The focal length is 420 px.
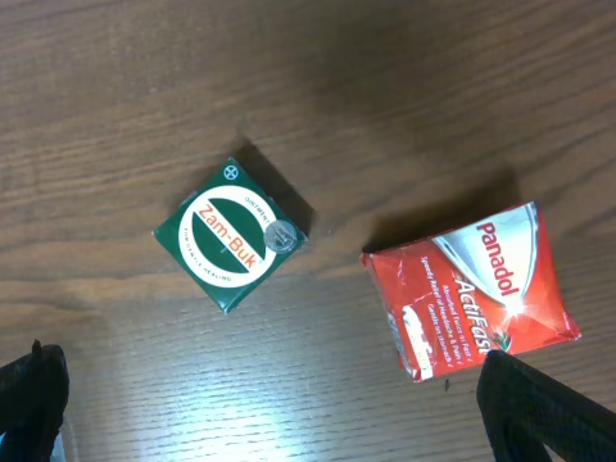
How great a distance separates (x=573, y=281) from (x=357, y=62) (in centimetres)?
17.7

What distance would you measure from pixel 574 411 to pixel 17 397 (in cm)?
9.9

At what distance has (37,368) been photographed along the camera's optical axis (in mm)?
80

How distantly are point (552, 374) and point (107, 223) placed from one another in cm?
28.1

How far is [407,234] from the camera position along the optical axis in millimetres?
251

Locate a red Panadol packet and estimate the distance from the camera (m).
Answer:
[471, 291], 0.215 m

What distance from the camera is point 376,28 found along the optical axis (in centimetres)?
25.1

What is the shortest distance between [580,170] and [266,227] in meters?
0.180

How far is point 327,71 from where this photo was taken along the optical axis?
0.252 meters

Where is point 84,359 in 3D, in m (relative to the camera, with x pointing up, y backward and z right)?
(-0.084, -0.258, -0.145)

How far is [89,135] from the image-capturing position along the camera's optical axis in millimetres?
257

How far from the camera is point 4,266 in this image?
10.21 inches

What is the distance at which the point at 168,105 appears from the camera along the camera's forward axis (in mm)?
255

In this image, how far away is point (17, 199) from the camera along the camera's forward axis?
0.259 metres

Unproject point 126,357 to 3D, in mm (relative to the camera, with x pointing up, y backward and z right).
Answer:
(-81, -257, -116)

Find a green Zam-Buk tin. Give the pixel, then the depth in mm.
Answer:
[231, 231], 227 mm
